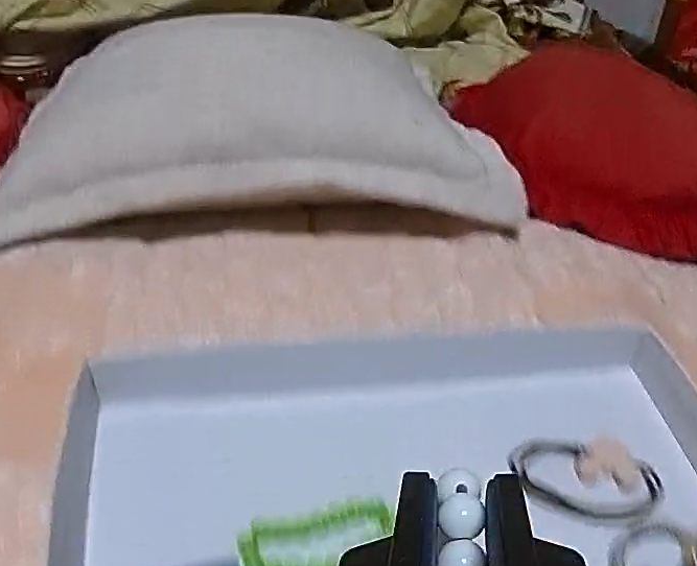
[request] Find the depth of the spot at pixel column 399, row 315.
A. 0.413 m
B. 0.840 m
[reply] A. 0.413 m
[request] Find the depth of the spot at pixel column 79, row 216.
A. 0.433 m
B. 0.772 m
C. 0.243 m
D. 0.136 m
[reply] A. 0.433 m
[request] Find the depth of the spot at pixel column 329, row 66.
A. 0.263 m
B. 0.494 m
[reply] B. 0.494 m
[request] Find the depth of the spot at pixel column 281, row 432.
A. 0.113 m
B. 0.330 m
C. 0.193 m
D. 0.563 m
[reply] B. 0.330 m
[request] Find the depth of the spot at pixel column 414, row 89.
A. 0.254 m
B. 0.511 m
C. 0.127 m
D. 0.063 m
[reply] B. 0.511 m
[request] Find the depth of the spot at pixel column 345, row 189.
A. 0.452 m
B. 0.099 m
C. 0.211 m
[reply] A. 0.452 m
